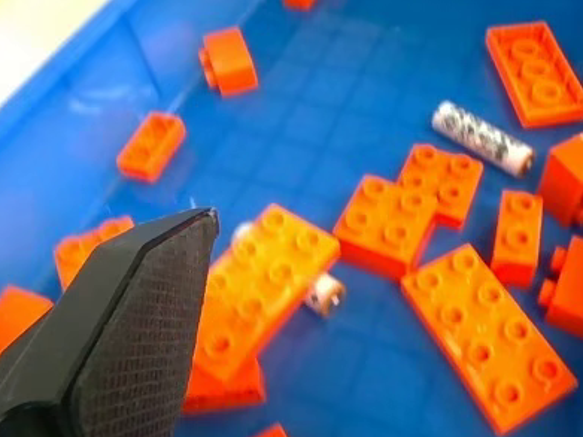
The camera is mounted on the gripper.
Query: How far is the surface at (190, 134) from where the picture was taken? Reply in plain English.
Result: Around 26.9 cm.
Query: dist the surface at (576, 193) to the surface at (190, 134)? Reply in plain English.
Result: Just about 16.5 cm.
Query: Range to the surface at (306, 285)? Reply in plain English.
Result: Close to 19.9 cm.
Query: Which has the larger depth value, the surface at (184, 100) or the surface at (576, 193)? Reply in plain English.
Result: The surface at (184, 100) is deeper.
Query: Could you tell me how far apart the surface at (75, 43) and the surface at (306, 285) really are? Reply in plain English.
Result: approx 12.7 cm
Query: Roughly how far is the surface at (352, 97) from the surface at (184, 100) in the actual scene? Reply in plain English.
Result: approx 7.9 cm
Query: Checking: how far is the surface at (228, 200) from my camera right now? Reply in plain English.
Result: 24.6 cm, roughly.
